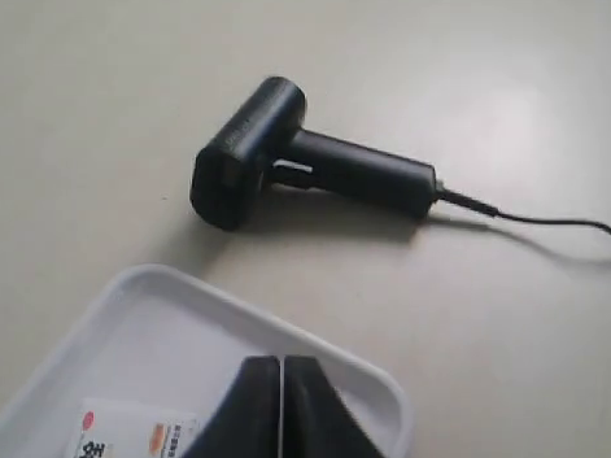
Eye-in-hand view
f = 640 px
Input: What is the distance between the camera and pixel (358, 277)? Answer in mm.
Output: Roughly 423mm from the viewpoint.
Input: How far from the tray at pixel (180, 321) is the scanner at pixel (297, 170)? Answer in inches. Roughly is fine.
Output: Roughly 5in in a straight line.
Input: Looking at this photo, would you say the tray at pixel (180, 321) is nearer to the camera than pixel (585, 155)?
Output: yes
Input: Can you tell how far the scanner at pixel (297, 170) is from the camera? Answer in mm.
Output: I'd estimate 437mm.
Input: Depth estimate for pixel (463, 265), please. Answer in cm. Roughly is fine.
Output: 44cm.
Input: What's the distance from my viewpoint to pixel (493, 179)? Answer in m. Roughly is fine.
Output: Looks like 0.49m.
